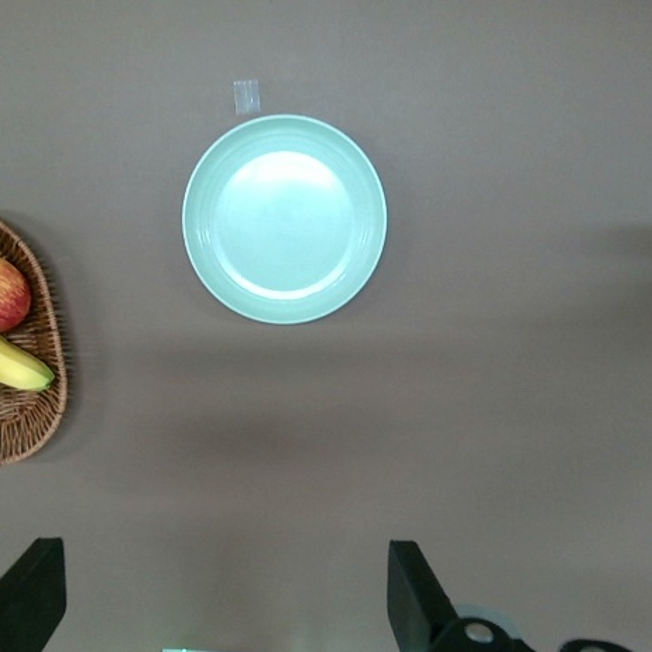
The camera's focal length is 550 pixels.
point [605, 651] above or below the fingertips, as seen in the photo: below
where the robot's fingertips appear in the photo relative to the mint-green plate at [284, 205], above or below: below
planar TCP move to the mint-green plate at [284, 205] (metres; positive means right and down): (0.031, -0.166)
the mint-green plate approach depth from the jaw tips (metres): 0.392
